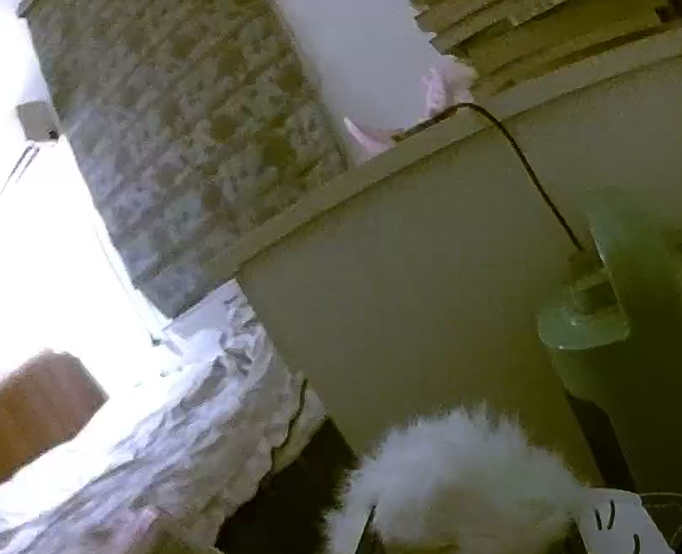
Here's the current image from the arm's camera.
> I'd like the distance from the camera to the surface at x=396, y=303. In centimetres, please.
57.8
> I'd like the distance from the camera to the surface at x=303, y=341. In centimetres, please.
64.4
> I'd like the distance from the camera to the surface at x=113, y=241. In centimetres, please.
238.3
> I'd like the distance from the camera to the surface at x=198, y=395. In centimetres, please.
170.3
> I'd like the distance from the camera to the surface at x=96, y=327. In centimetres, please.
264.6
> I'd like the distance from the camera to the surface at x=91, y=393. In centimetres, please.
275.3
